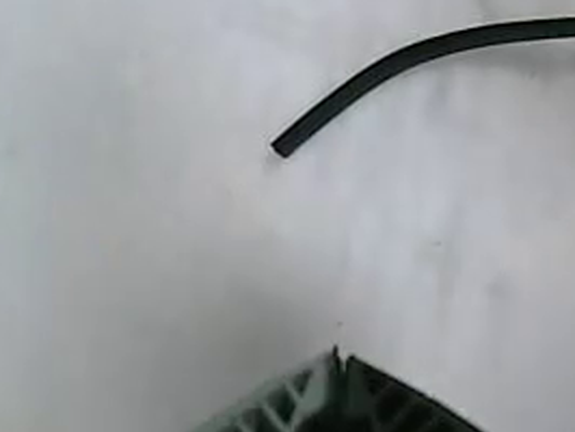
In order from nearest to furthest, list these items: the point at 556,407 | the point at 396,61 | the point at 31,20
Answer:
the point at 556,407
the point at 396,61
the point at 31,20

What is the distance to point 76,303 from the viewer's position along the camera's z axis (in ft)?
0.61

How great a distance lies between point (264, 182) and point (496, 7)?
0.172ft

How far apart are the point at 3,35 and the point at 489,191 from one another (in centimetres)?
10.6

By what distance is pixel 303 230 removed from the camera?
0.17 metres

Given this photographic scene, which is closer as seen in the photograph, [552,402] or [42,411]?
[552,402]

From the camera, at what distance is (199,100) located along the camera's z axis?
18.8 centimetres

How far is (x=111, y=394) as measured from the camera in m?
0.18

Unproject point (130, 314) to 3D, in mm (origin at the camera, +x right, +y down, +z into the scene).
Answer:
(-28, 18, 183)

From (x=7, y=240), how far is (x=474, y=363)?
9.3 centimetres

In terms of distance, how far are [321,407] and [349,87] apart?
75mm

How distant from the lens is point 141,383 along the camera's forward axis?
17.9cm

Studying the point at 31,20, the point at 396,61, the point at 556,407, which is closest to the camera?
the point at 556,407

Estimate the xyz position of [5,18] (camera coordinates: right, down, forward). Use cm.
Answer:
(-5.7, -4.1, 20.7)

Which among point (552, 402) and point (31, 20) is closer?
point (552, 402)

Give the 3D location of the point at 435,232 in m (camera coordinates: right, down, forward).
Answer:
(0.025, 0.003, 0.167)

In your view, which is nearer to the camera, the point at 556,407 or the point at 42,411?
the point at 556,407

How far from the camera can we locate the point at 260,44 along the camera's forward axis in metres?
0.19

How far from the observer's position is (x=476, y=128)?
0.17m

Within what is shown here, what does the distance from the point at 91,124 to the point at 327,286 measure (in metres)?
0.06

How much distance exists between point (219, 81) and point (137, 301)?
0.04 meters

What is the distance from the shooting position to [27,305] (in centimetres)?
19.1

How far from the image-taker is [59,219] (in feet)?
0.63
